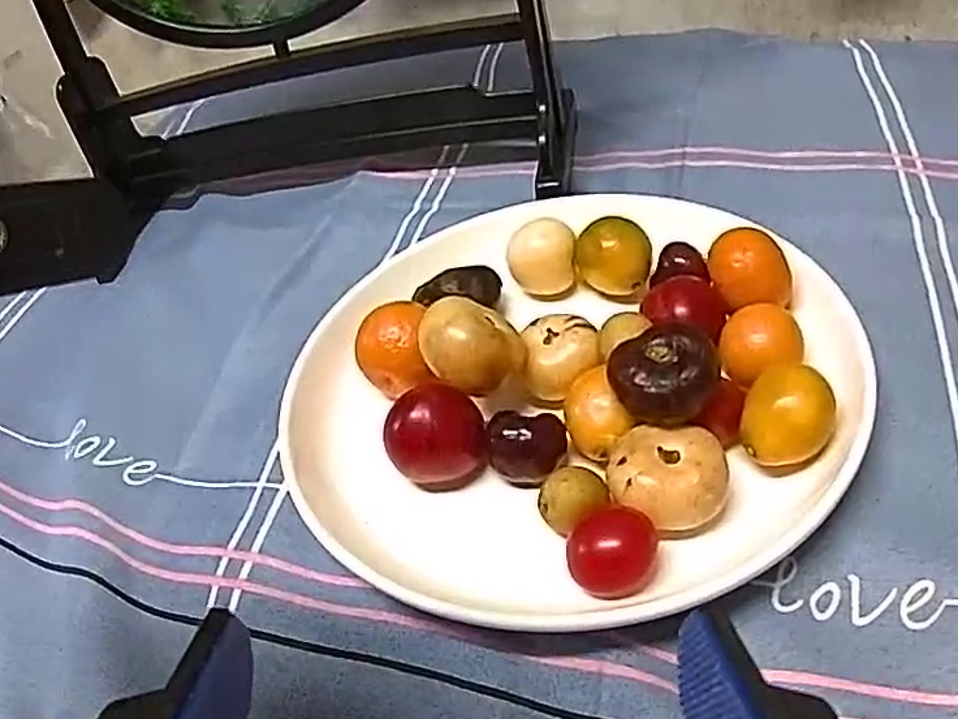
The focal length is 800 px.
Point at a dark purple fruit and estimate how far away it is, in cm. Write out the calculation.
Location: (527, 444)
Opposite edges: (487, 446), (566, 451)
Apparent size = √((566 − 487)² + (451 − 446)²) = 79 px
True size ≈ 3.1 cm
Distance from the camera = focal length × true size ÷ apparent size = 800 × 3.1 ÷ 79 = 31.4 cm
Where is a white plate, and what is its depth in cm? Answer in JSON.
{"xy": [477, 556], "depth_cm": 30.7}
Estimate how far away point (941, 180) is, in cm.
39.1
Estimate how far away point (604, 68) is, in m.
0.59
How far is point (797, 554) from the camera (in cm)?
27.9
